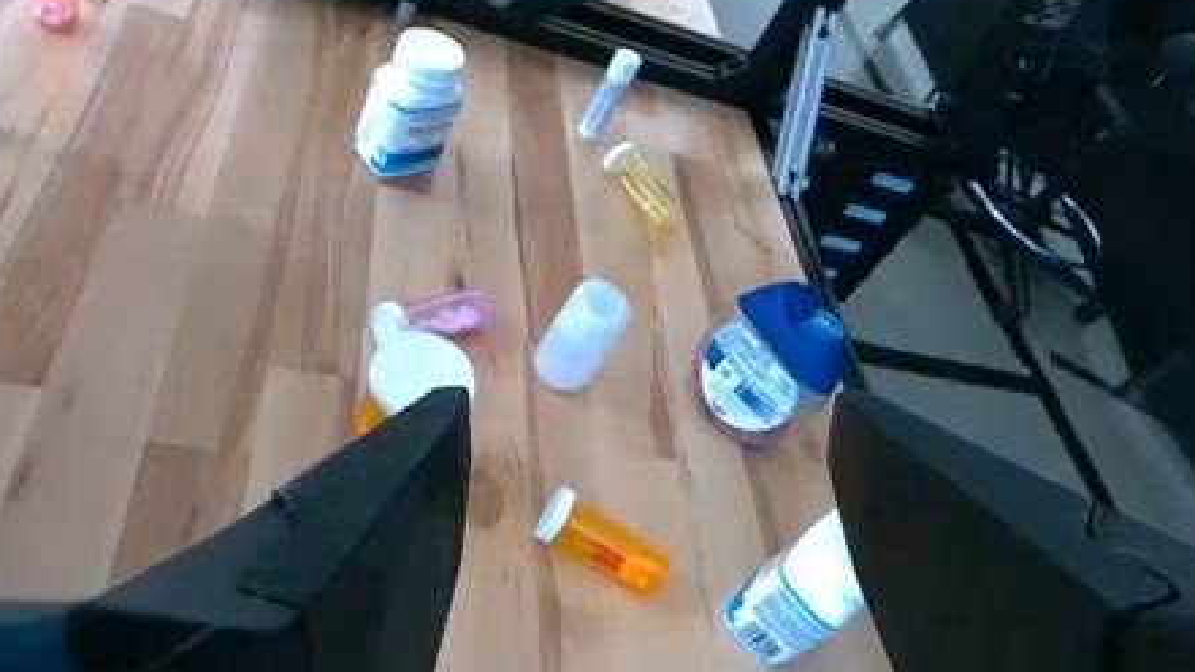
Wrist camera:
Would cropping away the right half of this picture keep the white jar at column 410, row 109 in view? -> yes
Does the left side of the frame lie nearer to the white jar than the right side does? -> yes
